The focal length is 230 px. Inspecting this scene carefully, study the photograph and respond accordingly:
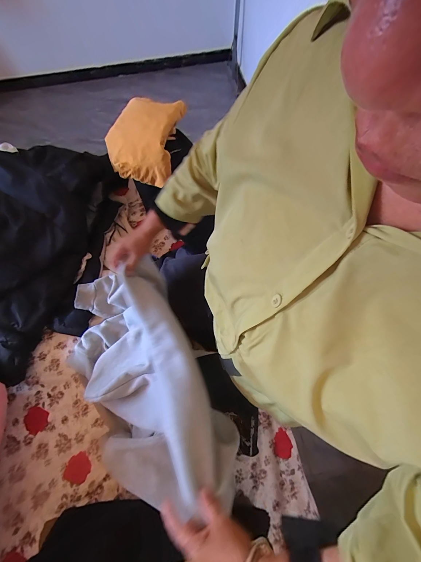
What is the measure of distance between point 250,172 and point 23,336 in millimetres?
893

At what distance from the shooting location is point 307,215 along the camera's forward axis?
18.3 centimetres

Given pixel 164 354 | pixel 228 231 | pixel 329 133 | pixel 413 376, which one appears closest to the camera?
pixel 413 376

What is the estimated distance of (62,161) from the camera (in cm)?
87.2

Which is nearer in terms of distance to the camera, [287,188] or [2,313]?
[287,188]

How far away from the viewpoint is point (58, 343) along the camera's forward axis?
80.6cm

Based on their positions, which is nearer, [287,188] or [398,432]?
[398,432]

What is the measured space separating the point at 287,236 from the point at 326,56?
13.1 cm

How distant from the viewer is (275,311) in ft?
0.692

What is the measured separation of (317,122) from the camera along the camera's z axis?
174mm

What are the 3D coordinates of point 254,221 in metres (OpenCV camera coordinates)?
(0.044, -0.059, 0.233)

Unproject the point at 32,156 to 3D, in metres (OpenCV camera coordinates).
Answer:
(-0.664, -0.463, 0.869)

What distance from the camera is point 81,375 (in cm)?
75.6

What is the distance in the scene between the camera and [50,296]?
807 mm

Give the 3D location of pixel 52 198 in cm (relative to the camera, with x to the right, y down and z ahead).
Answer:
(-56.4, -29.5, 83.4)

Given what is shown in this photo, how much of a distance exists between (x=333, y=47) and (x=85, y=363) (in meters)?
0.849

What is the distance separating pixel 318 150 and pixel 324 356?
15.4cm

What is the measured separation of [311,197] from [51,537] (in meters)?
0.790

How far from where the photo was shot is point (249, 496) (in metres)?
0.613

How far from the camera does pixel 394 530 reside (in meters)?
0.239

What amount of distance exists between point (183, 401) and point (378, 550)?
313mm

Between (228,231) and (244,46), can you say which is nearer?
(228,231)

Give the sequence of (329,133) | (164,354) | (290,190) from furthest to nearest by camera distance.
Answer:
(164,354) > (290,190) > (329,133)
